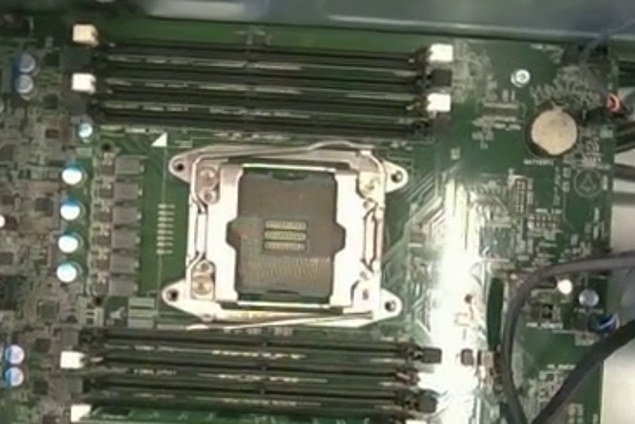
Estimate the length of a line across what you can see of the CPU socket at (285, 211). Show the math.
Actual size: about 7.6 cm
Edge pixels: (285, 148), (285, 324)
Size in the image = 324 - 148 = 176 px
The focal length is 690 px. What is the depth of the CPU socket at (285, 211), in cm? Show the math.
Distance from the camera = focal length * actual size / size in the image = 690 * 7.6 / 176 = 29.8 cm
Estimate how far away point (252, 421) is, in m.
0.297
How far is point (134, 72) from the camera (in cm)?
29.4
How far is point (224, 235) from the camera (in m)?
0.292
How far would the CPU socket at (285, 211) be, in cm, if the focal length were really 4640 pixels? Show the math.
Distance from the camera = focal length * actual size / size in the image = 4640 * 7.6 / 176 = 200.4 cm
